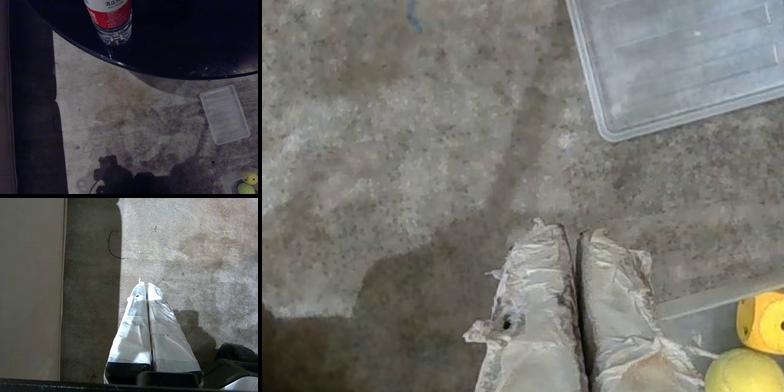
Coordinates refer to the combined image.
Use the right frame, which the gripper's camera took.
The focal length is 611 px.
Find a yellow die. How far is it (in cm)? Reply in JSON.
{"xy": [776, 322], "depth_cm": 48.6}
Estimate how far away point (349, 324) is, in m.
0.567
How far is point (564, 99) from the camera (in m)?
0.516
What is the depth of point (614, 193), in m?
0.529
